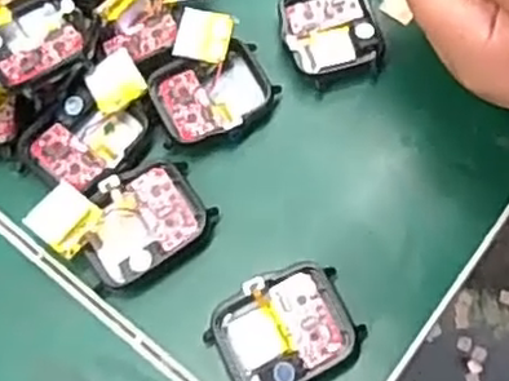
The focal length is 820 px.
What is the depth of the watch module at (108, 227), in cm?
29.6
